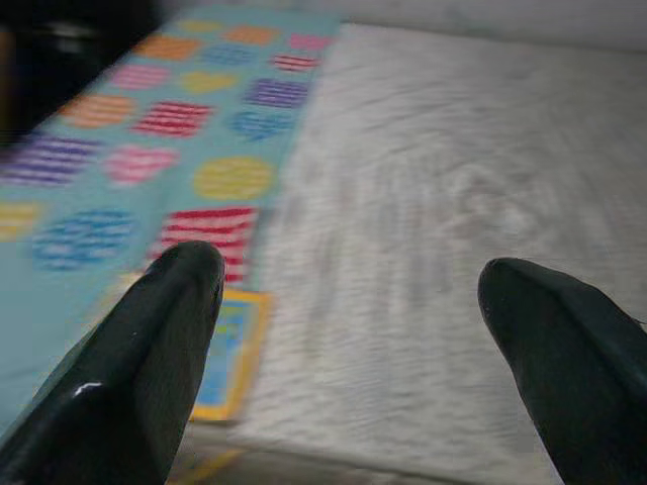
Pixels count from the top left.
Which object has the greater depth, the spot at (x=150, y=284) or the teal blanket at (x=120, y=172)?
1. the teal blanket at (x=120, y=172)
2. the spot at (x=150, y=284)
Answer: 1.
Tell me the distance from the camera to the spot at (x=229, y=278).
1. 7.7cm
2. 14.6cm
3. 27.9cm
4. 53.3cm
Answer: 4.
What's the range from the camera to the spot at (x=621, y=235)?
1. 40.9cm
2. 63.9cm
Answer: 2.
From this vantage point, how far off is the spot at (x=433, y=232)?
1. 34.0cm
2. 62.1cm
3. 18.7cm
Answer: 2.
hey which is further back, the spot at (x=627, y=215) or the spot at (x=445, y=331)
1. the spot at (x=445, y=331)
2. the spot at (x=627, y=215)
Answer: 2.
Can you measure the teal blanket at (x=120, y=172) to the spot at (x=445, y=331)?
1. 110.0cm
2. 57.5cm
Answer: 2.
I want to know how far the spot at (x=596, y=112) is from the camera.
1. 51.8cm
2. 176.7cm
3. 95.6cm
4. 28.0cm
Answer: 3.
